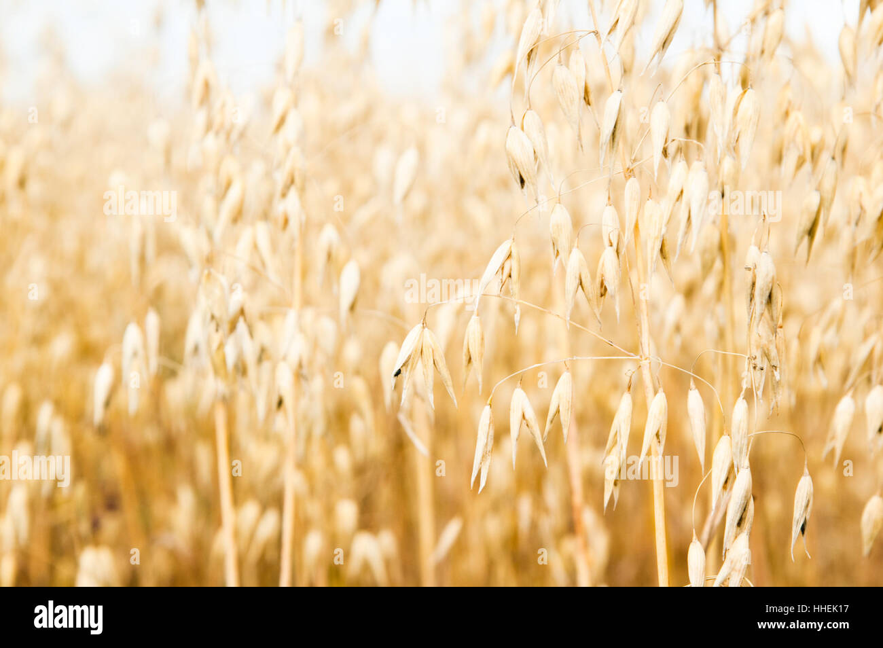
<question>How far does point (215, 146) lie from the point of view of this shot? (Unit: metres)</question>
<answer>0.207 m, roughly.</answer>
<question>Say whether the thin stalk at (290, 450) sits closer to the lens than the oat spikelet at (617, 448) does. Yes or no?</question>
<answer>No</answer>
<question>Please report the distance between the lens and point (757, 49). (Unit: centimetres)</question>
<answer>It's about 19.1 cm away.</answer>
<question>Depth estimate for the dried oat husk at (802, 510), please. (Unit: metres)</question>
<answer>0.162 m, roughly.</answer>
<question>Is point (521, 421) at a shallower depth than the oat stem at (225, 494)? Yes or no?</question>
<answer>Yes</answer>
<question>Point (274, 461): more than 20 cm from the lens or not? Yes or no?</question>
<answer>Yes</answer>
